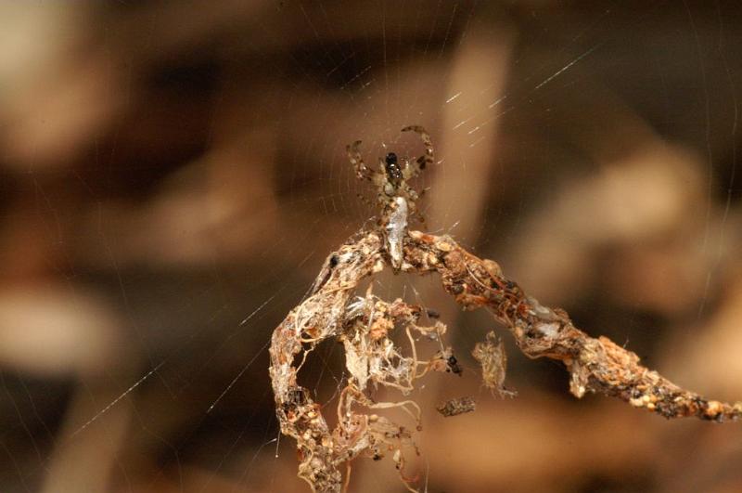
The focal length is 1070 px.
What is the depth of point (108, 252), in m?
0.10
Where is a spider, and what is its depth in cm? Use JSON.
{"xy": [394, 188], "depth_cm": 8.5}
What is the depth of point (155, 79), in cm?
9.7
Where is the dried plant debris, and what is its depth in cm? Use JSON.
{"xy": [492, 364], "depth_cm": 8.4}
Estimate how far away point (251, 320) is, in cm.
10.3
